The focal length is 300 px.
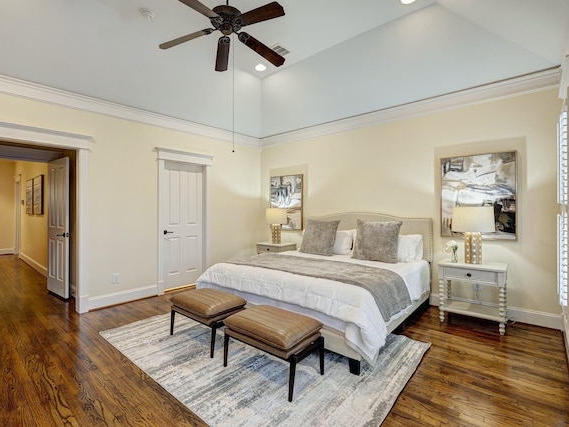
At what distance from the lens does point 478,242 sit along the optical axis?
11.3 feet

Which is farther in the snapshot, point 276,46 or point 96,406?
point 276,46

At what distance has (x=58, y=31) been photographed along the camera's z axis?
10.2ft

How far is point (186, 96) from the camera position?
14.9 ft

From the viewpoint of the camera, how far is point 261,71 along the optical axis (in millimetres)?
4684

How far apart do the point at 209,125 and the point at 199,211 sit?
5.02ft

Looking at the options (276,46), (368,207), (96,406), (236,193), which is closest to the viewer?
(96,406)

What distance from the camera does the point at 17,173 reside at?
7.99 m

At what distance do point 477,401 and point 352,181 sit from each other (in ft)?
10.9

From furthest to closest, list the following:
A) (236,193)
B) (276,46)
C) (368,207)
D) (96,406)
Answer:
1. (236,193)
2. (368,207)
3. (276,46)
4. (96,406)

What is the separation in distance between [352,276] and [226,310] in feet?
4.09

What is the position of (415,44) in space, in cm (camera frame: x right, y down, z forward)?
(150, -194, 345)

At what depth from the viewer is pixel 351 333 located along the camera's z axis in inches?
93.4

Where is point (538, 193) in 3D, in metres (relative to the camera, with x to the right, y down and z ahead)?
(2.82, -0.22, 3.35)

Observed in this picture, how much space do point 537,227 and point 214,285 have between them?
12.2ft

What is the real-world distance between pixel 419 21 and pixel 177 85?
3182 millimetres

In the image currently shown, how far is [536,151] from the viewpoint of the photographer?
132 inches

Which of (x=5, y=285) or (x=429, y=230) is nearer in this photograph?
(x=429, y=230)

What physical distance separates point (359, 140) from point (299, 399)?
3.81 meters

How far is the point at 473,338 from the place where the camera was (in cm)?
310

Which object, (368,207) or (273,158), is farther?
(273,158)

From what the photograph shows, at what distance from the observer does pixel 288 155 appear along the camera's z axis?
227 inches

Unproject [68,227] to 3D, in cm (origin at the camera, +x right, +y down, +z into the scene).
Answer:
(-311, 20, 429)
